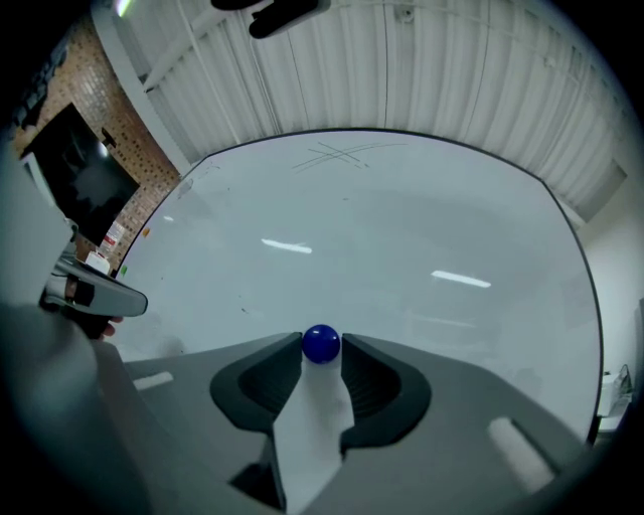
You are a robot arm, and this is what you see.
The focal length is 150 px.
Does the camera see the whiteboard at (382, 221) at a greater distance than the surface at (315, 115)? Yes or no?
No
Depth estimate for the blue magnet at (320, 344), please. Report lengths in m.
0.10 meters
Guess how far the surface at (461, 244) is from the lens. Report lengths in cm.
13 centimeters
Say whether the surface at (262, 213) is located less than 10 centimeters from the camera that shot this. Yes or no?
No
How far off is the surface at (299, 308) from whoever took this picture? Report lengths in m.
0.13 meters
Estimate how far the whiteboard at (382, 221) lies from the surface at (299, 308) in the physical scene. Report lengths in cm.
12 centimeters
